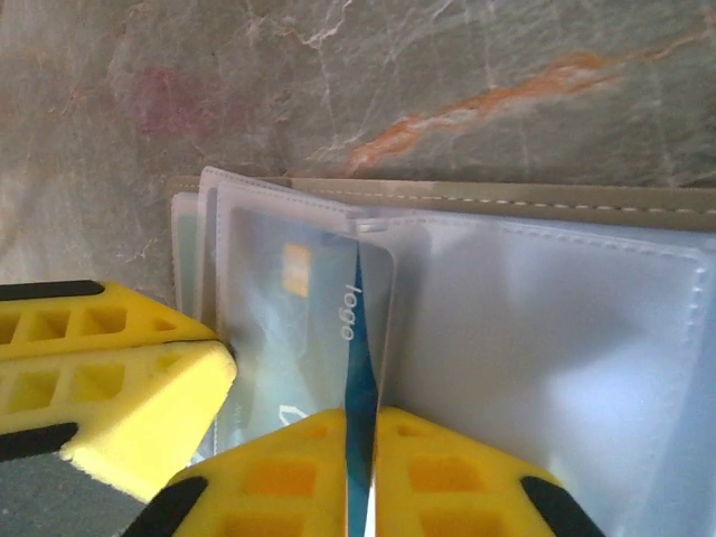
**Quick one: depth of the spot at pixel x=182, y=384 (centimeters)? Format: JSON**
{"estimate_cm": 10.3}

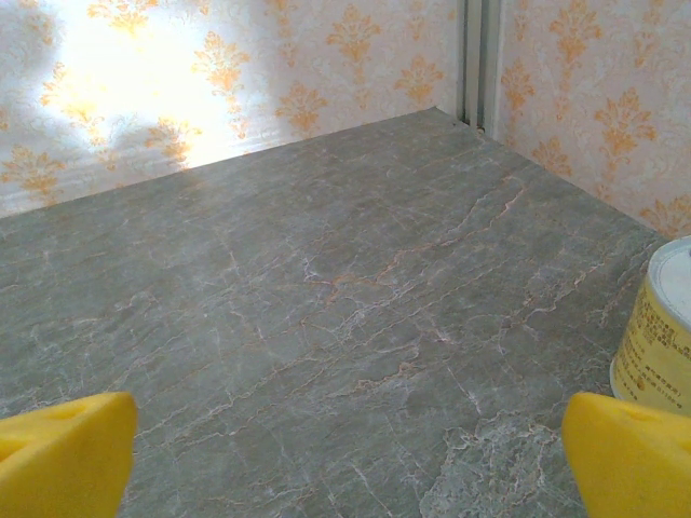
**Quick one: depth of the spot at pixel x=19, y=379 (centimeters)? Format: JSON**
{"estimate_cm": 24.7}

